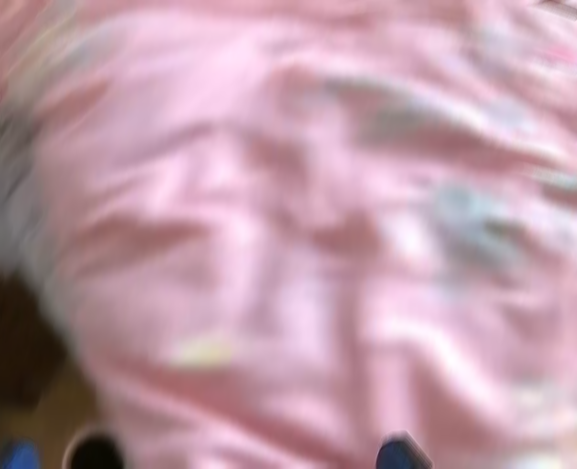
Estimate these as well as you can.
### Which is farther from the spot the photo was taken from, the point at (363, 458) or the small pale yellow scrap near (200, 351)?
small pale yellow scrap near (200, 351)

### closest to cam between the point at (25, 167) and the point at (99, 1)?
point at (99, 1)

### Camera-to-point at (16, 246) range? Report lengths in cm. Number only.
43.6

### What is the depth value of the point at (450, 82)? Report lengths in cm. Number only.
31.2

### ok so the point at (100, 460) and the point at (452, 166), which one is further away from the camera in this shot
point at (100, 460)

